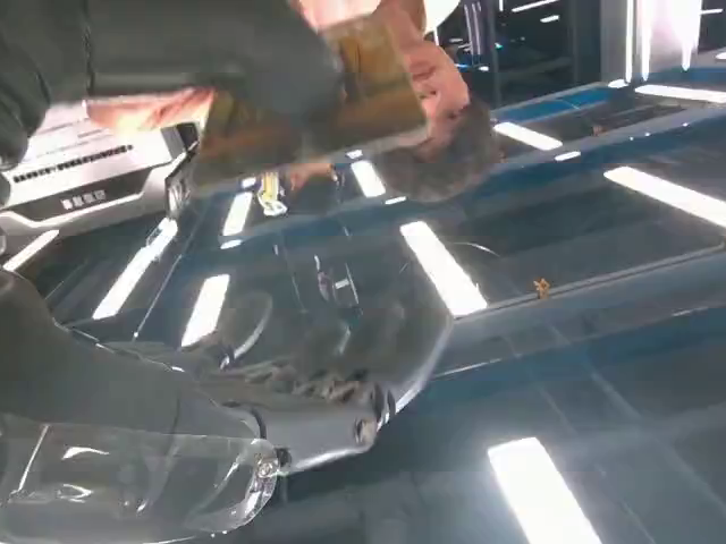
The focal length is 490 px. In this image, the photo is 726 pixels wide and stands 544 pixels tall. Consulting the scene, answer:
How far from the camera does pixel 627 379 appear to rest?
2239 millimetres

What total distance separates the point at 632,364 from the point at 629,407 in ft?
0.849

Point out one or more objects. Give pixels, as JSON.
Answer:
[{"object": "brownish-gold card", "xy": [381, 85]}, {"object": "person", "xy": [438, 108]}]

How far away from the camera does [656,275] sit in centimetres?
244.4

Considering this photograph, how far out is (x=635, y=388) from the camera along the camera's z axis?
219.3 centimetres

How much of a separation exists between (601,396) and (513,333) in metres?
0.520

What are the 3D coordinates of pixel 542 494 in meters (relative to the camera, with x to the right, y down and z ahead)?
(0.566, 0.705, 1.571)

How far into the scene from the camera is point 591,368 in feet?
7.721

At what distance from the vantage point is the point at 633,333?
7.492 feet

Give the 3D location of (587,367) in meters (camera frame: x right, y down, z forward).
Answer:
(1.051, 0.451, 2.358)

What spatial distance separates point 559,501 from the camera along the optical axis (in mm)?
1538

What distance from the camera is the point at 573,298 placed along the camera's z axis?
2490 mm

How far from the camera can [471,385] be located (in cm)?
236.7
